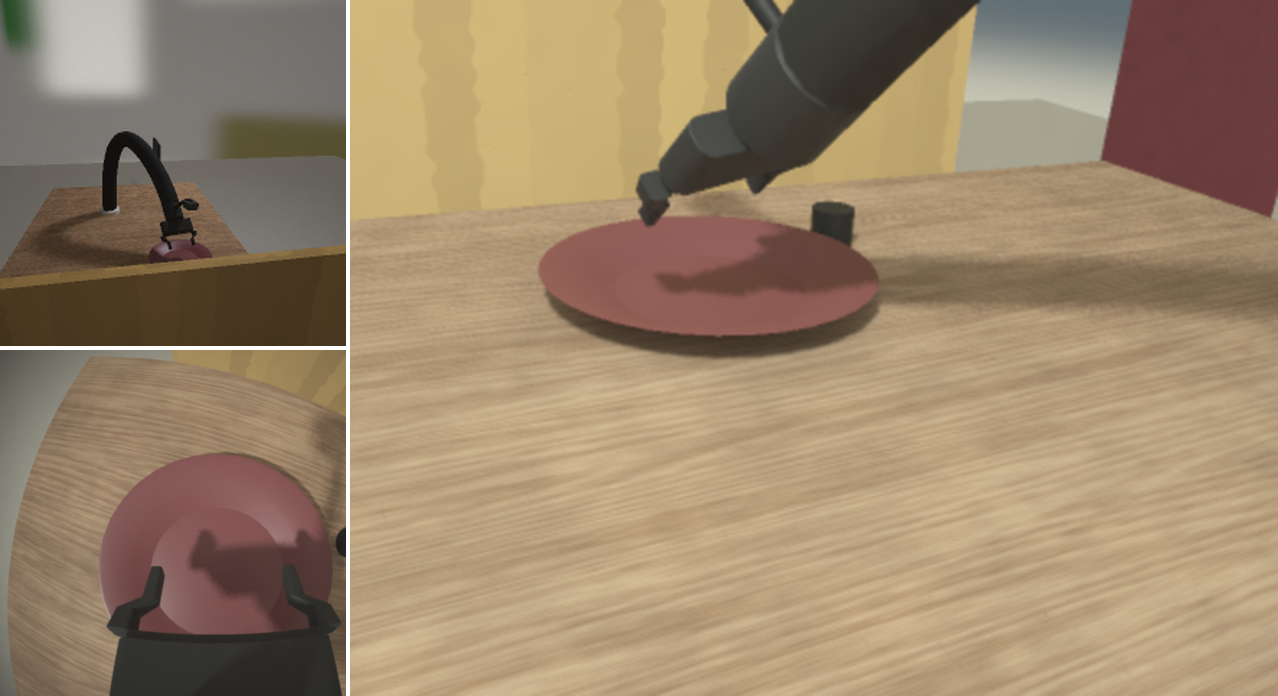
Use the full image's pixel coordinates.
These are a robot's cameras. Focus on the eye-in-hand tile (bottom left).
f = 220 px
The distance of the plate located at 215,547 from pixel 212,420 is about 13.4 centimeters.
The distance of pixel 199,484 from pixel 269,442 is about 9.0 centimeters.
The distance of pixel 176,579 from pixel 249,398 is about 21.2 centimeters.
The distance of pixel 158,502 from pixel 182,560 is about 5.8 centimeters.
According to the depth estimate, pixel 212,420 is 21.7 centimeters from the camera.
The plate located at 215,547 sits 20.3 centimeters from the camera.
